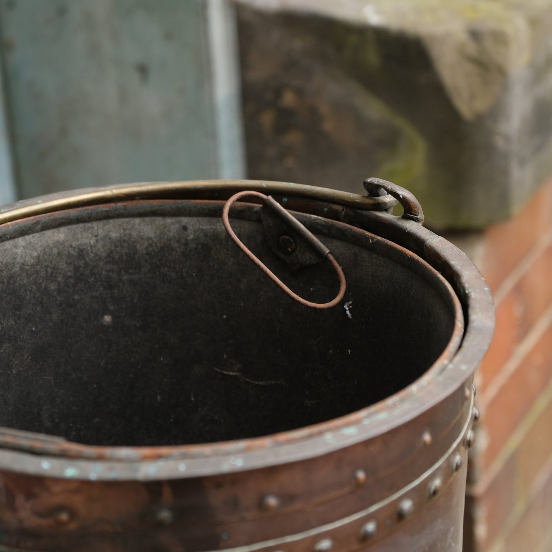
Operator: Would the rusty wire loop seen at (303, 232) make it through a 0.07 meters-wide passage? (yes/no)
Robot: Yes
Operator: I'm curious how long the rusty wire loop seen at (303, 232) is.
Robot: 9.0 centimeters
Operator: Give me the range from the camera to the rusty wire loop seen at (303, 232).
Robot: 74.5 centimeters
